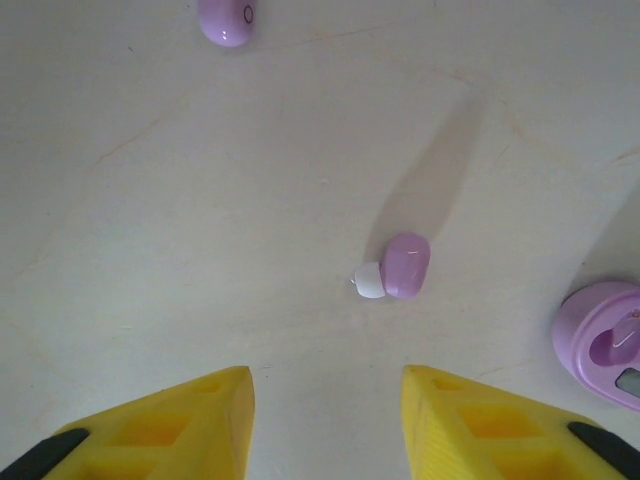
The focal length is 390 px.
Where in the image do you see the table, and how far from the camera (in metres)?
[150, 200], 0.125 metres

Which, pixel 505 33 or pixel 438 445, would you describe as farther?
pixel 505 33

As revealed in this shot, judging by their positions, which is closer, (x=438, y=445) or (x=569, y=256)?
(x=438, y=445)

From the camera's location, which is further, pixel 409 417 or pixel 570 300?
pixel 570 300

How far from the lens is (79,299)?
0.433 ft

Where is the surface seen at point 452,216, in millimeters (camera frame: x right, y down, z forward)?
(44, -8, 132)

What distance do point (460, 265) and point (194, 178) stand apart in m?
0.094

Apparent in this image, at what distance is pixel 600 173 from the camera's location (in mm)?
131

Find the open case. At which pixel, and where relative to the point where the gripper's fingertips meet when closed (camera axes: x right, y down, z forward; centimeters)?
(605, 343), offset (9.5, 0.0, 3.8)

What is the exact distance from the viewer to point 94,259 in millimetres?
129

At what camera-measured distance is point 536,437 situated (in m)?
0.061

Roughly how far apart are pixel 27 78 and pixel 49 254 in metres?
0.054

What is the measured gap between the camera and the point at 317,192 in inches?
5.01

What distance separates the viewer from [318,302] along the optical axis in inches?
5.41

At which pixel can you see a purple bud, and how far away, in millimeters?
(398, 268), 127 millimeters

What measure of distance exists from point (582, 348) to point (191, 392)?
123 mm

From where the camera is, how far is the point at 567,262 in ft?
0.457

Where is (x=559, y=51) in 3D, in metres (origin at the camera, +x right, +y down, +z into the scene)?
(0.074, -0.058, 0.120)

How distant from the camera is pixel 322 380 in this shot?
0.479 feet

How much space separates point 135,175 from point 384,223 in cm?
8.1
